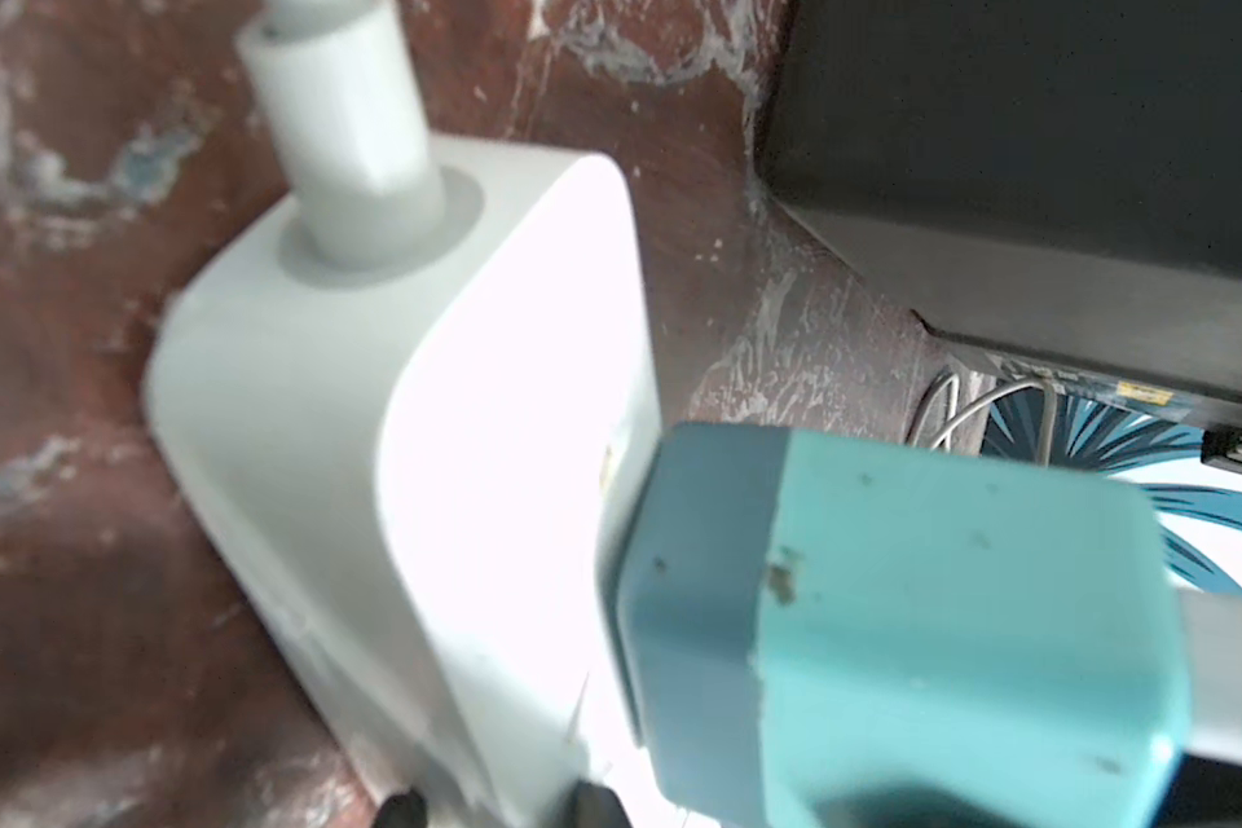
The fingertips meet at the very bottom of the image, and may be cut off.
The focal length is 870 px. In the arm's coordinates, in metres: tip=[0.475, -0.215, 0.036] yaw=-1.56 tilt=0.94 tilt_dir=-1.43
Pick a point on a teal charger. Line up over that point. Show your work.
Teal charger: pixel (897, 621)
Going straight down, the gripper lands at: (492, 823)
Error right in the picture ≈ 0.013 m
Error up in the picture ≈ 0.032 m
Picture right, in the arm's axes = (cos(yaw), sin(yaw)) = (cos(-1.56), sin(-1.56)) = (0.011, -1.000)
Picture up, in the arm's axes = (-sin(yaw), cos(yaw)) = (1.000, 0.011)
Move = error right × picture right + error up × picture up = 0.013 × (0.011, -1.000) + 0.032 × (1.000, 0.011) = (0.032, -0.013) m
Target = tip + move = (0.475, -0.215) + (0.032, -0.013) = (0.507, -0.228) m
Distance to move = √(0.032² + (-0.013)²) = 0.035 m
Lined up before moving (within 0.02 m)? 0.035 ≥ 0.02, so no
